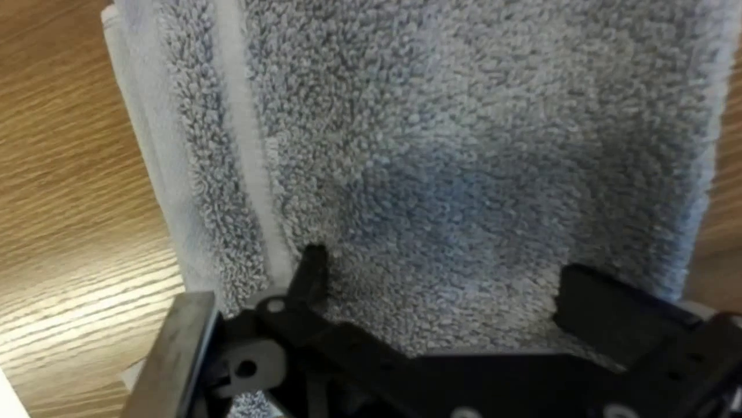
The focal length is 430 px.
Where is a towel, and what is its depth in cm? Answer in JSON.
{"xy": [467, 140], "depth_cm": 13.1}
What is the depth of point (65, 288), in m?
0.17
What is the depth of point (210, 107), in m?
0.14
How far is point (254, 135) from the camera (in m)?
0.14
